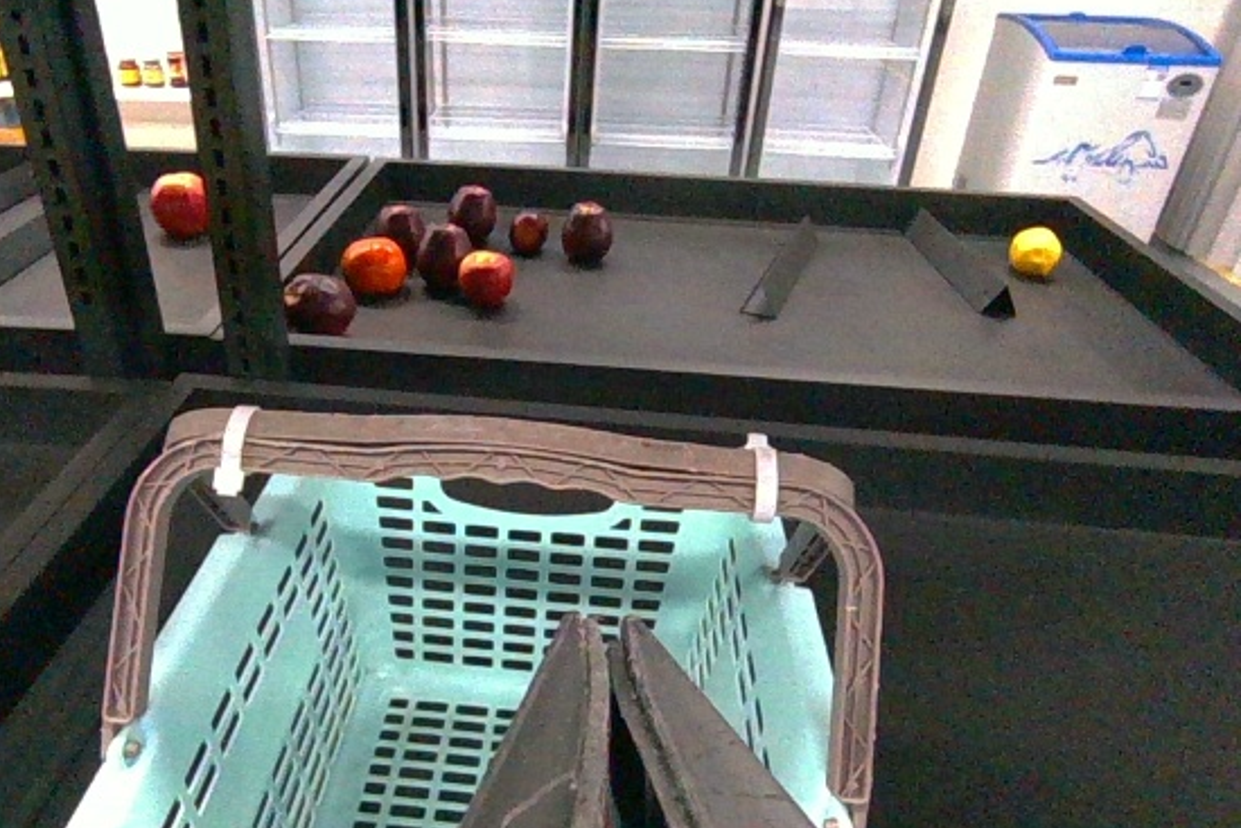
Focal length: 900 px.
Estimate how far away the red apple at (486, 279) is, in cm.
118.9
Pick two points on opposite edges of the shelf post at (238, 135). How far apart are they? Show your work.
Physical span: about 6.0 cm
Edges: (196, 142), (265, 132)
Span in the image = sqrt((265 - 196)^2 + (142 - 132)^2) = 70 px
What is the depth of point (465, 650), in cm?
62.3
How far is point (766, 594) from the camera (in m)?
0.44
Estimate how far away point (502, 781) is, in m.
0.07
